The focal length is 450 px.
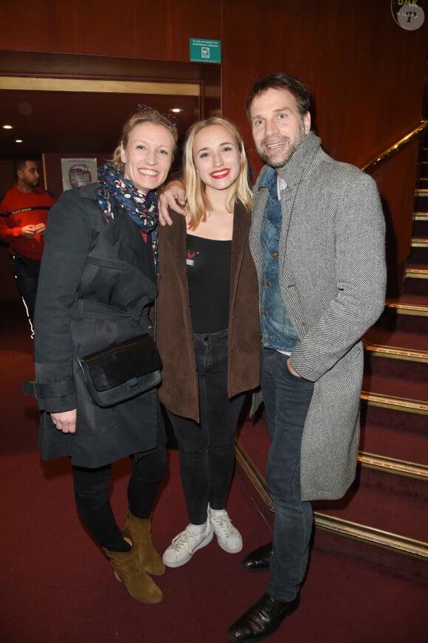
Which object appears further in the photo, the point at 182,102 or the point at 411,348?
the point at 182,102

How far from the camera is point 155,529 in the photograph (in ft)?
7.72

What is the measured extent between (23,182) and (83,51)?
2513 mm

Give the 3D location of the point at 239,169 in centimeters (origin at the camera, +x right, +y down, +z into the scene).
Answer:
(10, -62, 183)

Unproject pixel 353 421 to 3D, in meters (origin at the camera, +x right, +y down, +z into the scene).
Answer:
(0.48, 0.35, 1.55)

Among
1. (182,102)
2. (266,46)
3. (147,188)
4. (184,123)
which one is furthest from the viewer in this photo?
(184,123)

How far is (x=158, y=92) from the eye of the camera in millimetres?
3238

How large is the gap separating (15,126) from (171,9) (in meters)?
3.25

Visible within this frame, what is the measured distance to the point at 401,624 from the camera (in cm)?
178

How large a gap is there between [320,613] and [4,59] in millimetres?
3344

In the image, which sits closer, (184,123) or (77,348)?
(77,348)

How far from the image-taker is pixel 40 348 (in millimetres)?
1440

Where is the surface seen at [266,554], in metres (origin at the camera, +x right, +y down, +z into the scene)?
(0.25, 1.10, 2.11)

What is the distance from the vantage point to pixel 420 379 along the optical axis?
9.41 ft

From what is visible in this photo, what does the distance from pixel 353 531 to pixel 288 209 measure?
5.12 feet

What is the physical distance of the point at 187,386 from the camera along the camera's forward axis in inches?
70.6

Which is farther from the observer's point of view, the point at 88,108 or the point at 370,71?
the point at 88,108

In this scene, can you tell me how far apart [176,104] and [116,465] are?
2.91 meters

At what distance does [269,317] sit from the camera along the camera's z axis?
5.45 ft

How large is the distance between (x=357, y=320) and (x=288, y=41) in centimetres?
234

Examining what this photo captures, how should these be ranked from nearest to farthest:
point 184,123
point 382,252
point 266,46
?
point 382,252 → point 266,46 → point 184,123

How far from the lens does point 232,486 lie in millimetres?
2730

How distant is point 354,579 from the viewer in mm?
2020
